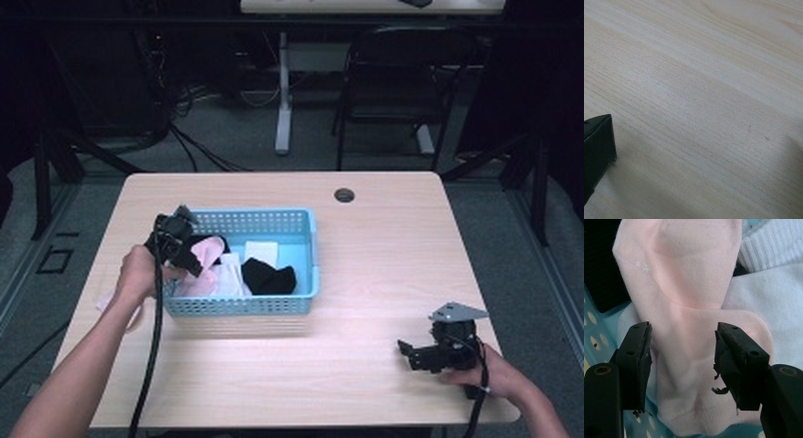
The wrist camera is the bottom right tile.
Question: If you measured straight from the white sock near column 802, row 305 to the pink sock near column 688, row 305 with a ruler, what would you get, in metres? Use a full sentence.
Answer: The estimated distance from the pink sock near column 688, row 305 to the white sock near column 802, row 305 is 0.065m.

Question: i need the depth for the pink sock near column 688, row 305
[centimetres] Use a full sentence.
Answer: The pink sock near column 688, row 305 has a depth from the camera of 11.8cm.

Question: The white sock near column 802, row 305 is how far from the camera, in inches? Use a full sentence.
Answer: The white sock near column 802, row 305 sits 4.8in from the camera.

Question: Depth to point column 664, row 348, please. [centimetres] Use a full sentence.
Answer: Looking through the camera, point column 664, row 348 is about 11.1cm away.

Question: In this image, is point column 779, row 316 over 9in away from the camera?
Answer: no

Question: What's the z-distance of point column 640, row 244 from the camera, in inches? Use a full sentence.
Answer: Point column 640, row 244 has a depth from the camera of 4.5in.

